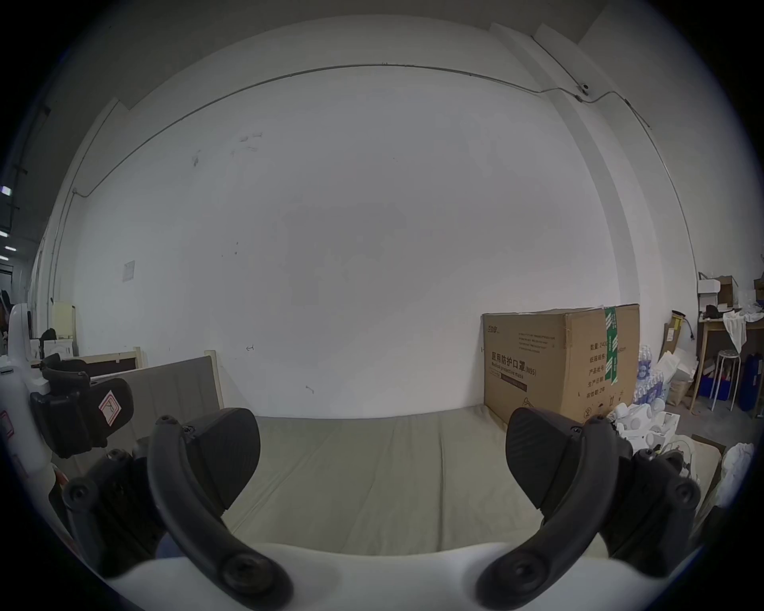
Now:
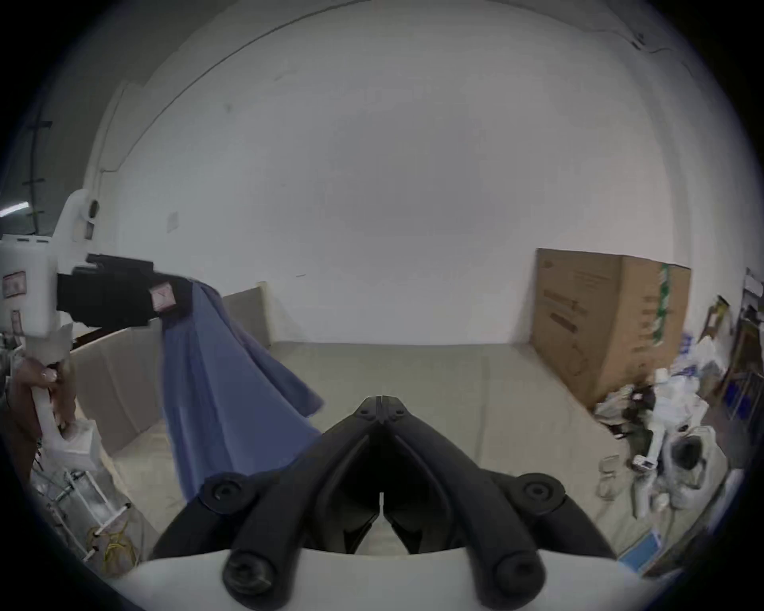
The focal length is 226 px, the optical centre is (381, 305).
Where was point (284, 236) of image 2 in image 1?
[235, 306]
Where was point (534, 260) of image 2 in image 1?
[480, 326]
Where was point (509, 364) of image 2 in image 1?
[464, 429]
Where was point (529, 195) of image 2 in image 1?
[472, 264]
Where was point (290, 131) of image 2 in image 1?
[249, 198]
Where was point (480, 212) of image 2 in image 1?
[425, 285]
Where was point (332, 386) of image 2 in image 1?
[283, 464]
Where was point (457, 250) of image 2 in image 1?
[404, 323]
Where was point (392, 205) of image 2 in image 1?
[340, 280]
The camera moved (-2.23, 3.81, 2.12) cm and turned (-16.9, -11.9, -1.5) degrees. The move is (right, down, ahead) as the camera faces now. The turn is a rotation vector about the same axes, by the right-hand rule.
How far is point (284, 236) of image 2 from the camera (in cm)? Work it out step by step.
Match in image 1: (235, 306)
Lens distortion: too large to triangulate
Depth by eye ≈ 117.6 cm
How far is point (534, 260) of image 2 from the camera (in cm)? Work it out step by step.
Match in image 1: (480, 326)
Lens distortion: too large to triangulate
Depth by eye ≈ 95.1 cm
